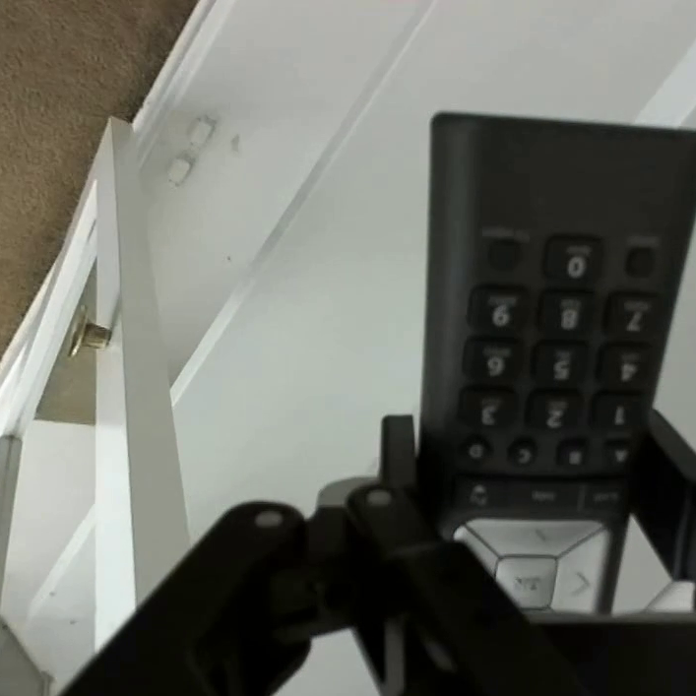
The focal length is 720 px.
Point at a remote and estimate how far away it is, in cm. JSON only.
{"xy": [565, 198], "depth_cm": 12.1}
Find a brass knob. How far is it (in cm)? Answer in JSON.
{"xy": [93, 336], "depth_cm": 50.2}
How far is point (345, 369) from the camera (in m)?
0.65
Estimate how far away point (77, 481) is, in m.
1.00
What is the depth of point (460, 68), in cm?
53.4
